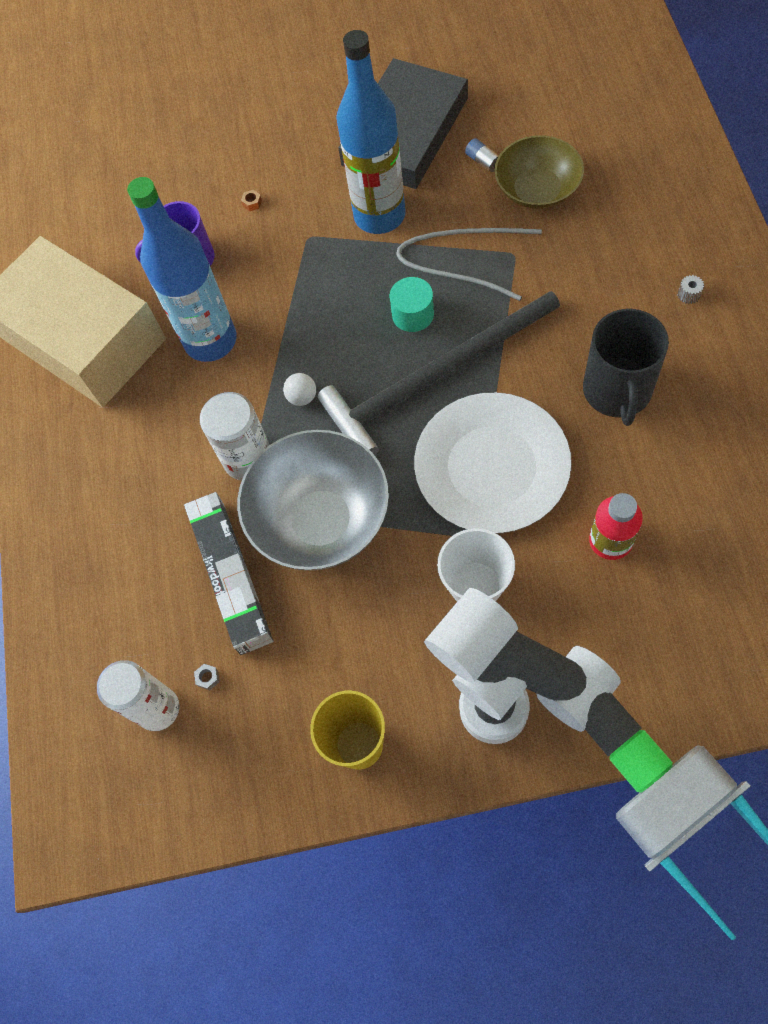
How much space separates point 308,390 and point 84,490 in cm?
32.3

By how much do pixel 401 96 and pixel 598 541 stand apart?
752 millimetres

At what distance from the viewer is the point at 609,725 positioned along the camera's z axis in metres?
0.960

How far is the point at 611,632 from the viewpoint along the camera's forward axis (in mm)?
1127

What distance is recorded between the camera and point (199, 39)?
1.568m

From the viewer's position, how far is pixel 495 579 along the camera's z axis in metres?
1.161

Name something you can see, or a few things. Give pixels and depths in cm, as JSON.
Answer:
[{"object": "bottle", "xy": [182, 278], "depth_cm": 115.7}, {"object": "gear", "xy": [690, 289], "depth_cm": 127.3}]

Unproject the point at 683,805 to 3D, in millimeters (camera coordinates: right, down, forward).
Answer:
(287, 282, 922)

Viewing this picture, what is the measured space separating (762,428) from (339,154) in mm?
717

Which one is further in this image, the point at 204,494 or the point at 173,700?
the point at 204,494

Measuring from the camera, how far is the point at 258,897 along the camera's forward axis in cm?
162.9

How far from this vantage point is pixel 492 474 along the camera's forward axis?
3.985 feet

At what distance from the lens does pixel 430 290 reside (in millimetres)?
1282

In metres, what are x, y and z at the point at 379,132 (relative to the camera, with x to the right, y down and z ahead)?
(-0.006, -0.478, 1.211)

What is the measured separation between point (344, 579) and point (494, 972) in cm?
79.2

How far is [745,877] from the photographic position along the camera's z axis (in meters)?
1.575

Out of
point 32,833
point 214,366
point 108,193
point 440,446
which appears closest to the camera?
point 32,833

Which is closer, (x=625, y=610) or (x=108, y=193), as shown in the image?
(x=625, y=610)
